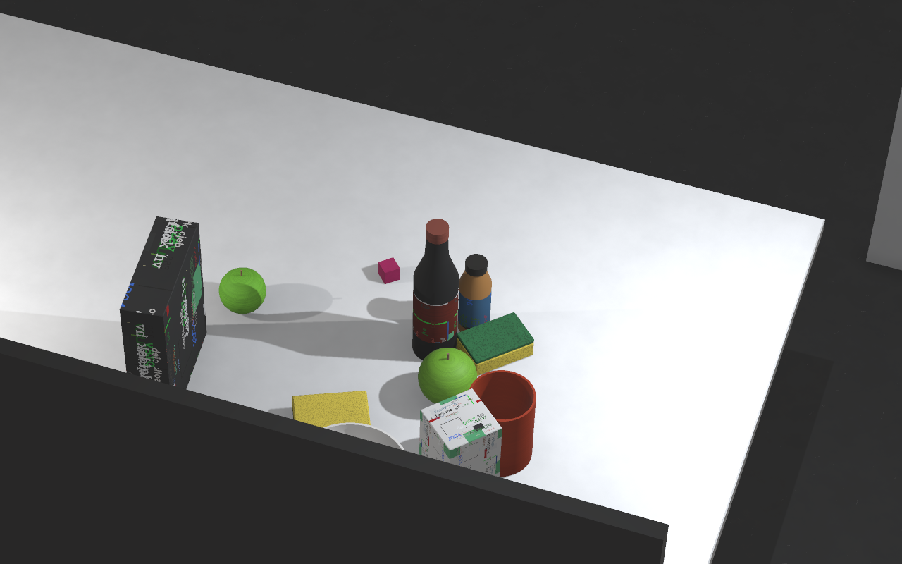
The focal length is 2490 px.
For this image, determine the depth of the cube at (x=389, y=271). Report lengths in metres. 3.44
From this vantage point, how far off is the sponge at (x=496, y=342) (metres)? 3.34
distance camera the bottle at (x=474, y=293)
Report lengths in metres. 3.33
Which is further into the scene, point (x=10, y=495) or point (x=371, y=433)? point (x=371, y=433)
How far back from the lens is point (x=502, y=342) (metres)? 3.34
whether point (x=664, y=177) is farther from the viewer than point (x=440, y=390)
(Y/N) Y
